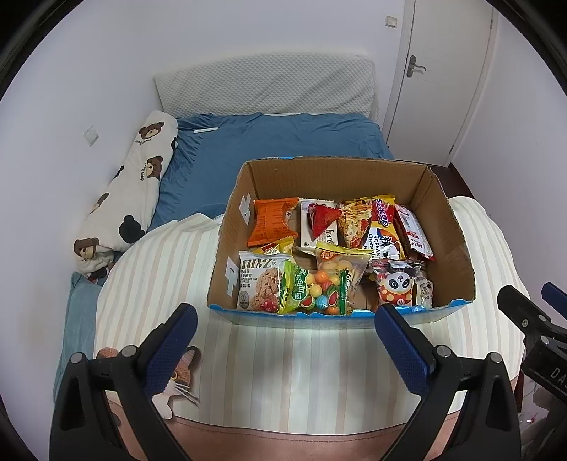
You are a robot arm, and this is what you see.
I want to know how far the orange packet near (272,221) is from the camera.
35.2 centimetres
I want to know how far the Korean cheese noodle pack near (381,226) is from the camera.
32.6 centimetres
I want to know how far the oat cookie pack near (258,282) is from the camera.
29.0 centimetres
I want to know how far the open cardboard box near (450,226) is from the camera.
26.6 centimetres
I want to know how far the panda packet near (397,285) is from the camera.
26.4 centimetres
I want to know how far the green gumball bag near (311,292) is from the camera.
26.1 centimetres
